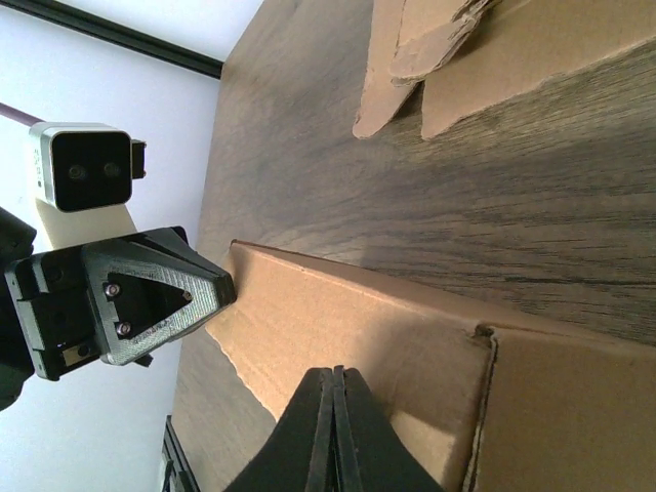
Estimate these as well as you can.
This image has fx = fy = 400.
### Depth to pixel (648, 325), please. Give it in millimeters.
125 millimeters

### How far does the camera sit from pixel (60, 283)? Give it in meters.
0.197 meters

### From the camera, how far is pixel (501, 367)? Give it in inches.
2.9 inches

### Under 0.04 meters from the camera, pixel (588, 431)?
No

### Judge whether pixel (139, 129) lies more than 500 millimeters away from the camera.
Yes

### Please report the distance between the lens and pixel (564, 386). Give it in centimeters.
8.4 centimeters

